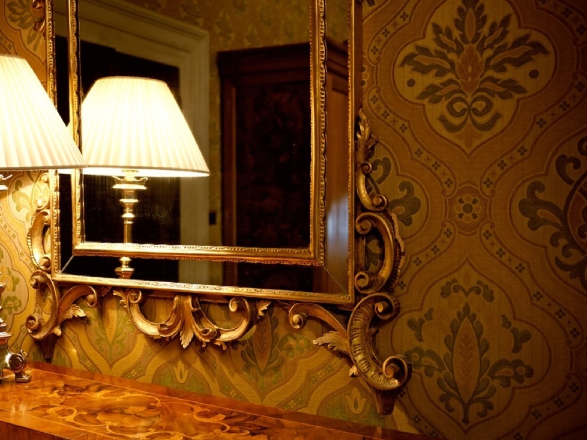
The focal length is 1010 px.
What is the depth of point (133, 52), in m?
1.998
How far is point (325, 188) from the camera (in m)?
1.816
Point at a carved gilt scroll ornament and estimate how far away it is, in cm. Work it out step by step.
Pixel: (368, 290)
Edges: (361, 111), (381, 413)
Apparent size = √((381 - 361)² + (413 - 111)²) = 303 px
Actual size ≈ 53.8 cm
Distance from the camera = focal length × actual size / apparent size = 1010 × 53.8 / 303 = 179.3 cm
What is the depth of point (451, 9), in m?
1.721
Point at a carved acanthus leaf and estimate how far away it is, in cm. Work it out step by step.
Pixel: (191, 319)
Edges: (127, 313), (258, 317)
Apparent size = √((258 - 127)² + (317 - 313)²) = 131 px
Actual size ≈ 25.6 cm
Distance from the camera = focal length × actual size / apparent size = 1010 × 25.6 / 131 = 197.4 cm
